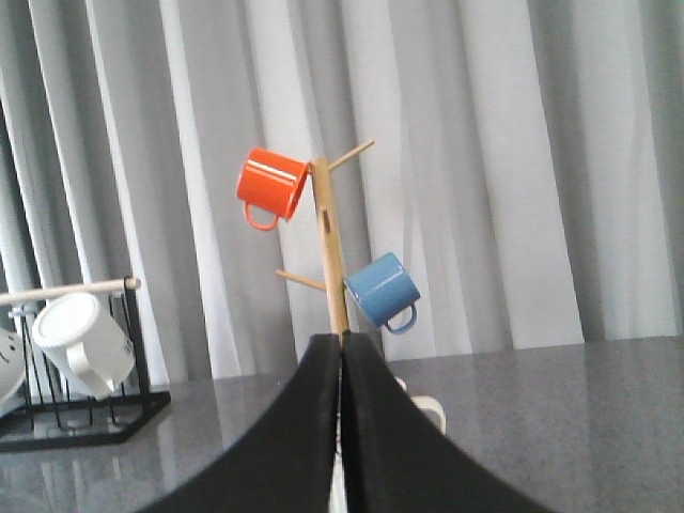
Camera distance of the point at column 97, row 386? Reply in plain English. The depth of the point at column 97, row 386 is 583 mm.
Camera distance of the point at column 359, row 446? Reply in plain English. The depth of the point at column 359, row 446 is 72 mm.
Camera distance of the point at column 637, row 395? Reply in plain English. The depth of the point at column 637, row 395 is 533 mm.
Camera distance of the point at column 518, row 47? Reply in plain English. The depth of the point at column 518, row 47 is 689 mm.
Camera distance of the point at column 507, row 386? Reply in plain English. The depth of the point at column 507, row 386 is 605 mm.
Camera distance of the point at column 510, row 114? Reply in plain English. The depth of the point at column 510, row 114 is 702 mm.
